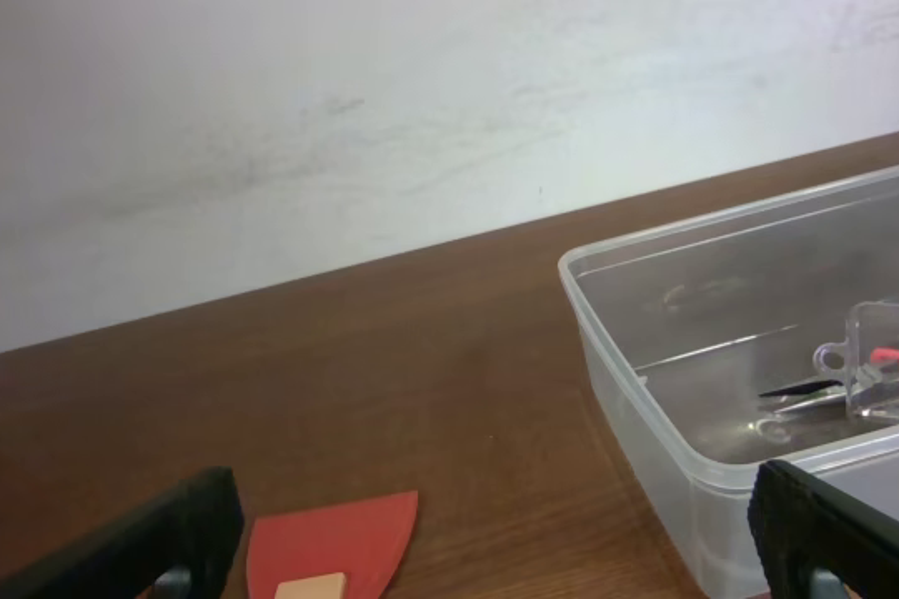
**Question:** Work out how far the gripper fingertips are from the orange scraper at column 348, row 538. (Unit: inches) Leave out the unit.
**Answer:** 9.1

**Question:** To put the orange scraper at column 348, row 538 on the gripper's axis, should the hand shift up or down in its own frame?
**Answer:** down

